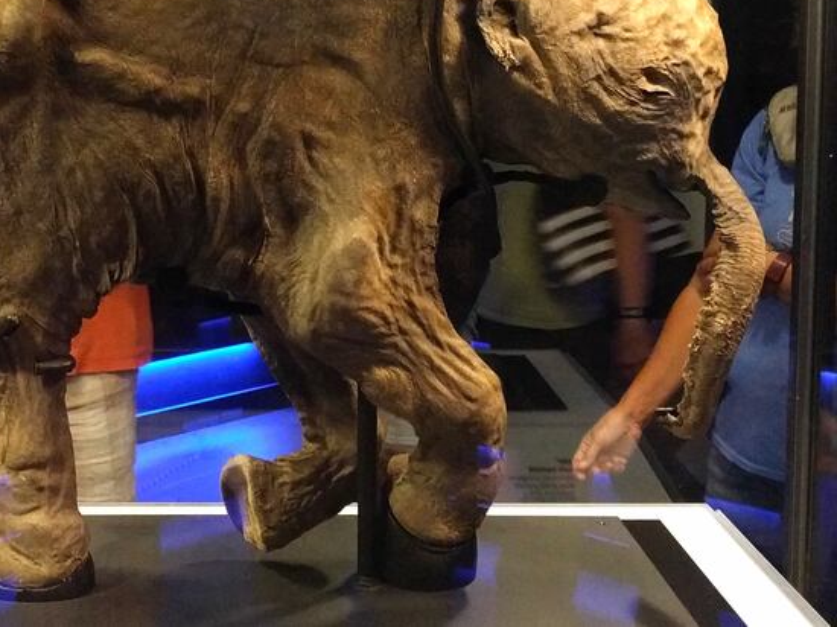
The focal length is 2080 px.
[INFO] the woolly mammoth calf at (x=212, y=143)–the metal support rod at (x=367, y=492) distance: 0.5 m
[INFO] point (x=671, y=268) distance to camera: 2.9 m
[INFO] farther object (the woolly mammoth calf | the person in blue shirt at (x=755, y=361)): the person in blue shirt
